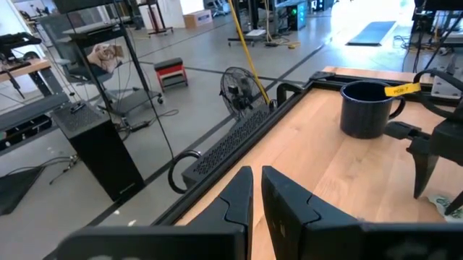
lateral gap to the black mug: 24 centimetres right
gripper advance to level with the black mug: 33 centimetres
